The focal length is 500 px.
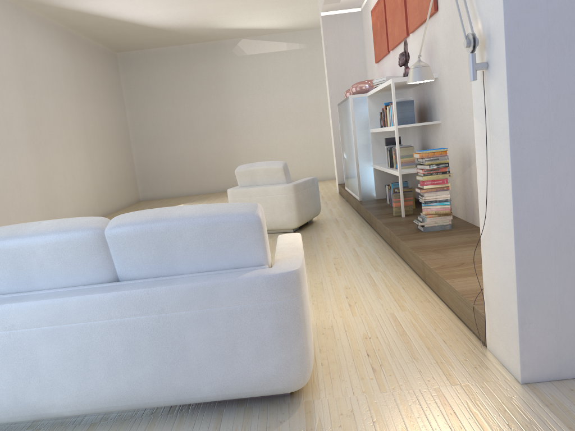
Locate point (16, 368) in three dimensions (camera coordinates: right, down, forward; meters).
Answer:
(-1.09, 0.62, 2.00)

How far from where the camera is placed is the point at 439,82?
192 inches

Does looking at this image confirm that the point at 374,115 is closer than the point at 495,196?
No

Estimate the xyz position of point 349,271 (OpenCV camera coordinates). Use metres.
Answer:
(0.49, 0.45, 3.93)

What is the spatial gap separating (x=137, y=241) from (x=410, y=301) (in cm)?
182

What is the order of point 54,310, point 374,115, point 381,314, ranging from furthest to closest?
point 374,115, point 381,314, point 54,310

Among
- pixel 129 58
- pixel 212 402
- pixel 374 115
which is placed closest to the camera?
pixel 212 402

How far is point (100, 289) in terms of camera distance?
6.58ft

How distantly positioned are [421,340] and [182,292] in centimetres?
128

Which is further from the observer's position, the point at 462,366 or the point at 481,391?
the point at 462,366

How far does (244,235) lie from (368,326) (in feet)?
3.74

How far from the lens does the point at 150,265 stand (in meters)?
2.06

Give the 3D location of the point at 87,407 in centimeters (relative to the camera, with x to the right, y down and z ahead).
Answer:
(-82, 79, 204)

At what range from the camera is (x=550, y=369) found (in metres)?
2.00

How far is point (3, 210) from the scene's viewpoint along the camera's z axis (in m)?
6.55

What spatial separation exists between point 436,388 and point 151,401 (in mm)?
1173

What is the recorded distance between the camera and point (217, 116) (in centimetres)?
1208

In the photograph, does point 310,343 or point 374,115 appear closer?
point 310,343

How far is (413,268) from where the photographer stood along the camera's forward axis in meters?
3.73

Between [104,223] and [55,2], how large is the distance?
7.15 m

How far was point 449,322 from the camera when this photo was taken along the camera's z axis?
272 centimetres

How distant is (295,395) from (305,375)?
0.15 metres

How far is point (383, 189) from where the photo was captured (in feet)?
21.8
